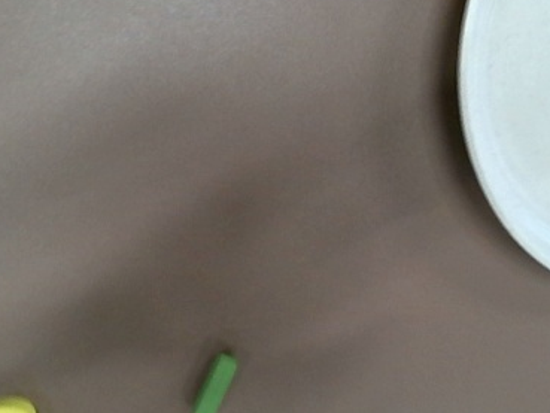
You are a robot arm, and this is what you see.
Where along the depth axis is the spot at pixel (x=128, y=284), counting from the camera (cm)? 23.2cm
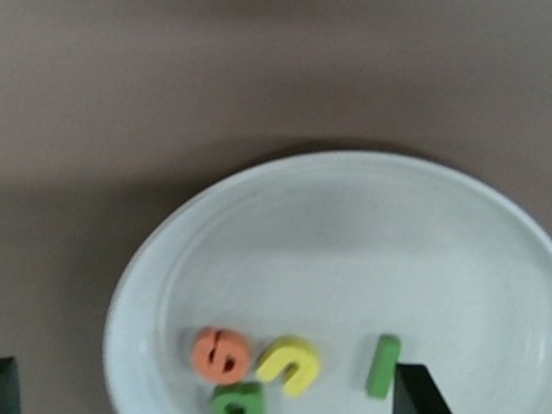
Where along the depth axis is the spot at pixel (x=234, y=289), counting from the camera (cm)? 28.0cm
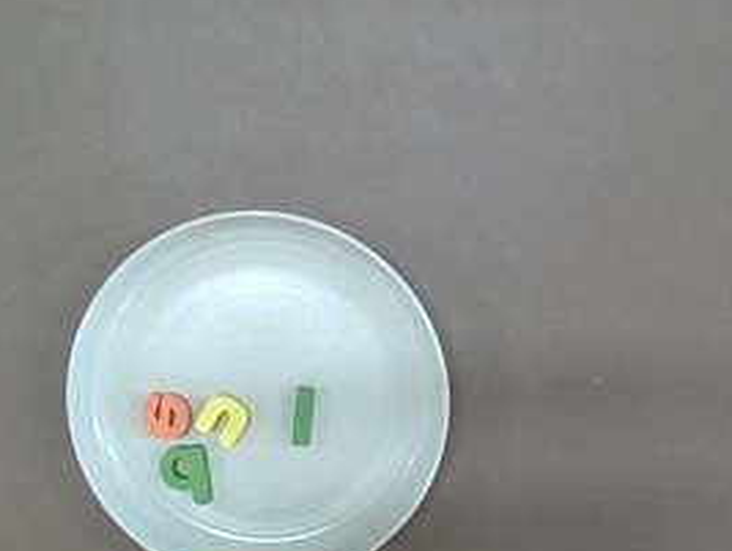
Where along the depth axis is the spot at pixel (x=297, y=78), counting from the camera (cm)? 55.7cm
